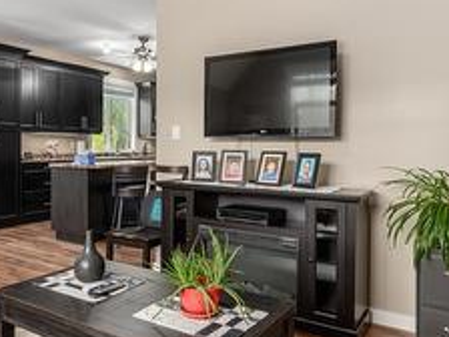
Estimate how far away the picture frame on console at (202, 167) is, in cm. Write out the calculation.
Edges: (204, 150), (204, 181)
True size across the line of sight ≈ 22.7 cm
Apparent size = 181 - 150 = 31 px
Focal length ≈ 420 px
Distance = focal length · true size / apparent size = 420 · 22.7 / 31 = 307.5 cm
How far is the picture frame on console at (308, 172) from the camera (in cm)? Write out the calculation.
Edges: (307, 152), (307, 188)
True size across the line of sight ≈ 22.4 cm
Apparent size = 188 - 152 = 36 px
Distance = focal length · true size / apparent size = 420 · 22.4 / 36 = 261.3 cm
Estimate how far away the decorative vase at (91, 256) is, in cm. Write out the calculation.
Edges: (92, 230), (77, 279)
True size across the line of sight ≈ 22.6 cm
Apparent size = √((92 - 77)² + (279 - 230)²) = 51 px
Distance = focal length · true size / apparent size = 420 · 22.6 / 51 = 186.1 cm
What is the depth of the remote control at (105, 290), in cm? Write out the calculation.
Edges: (87, 294), (127, 284)
True size across the line of sight ≈ 17.8 cm
Apparent size = √((127 - 87)² + (294 - 284)²) = 41 px
Distance = focal length · true size / apparent size = 420 · 17.8 / 41 = 182.3 cm
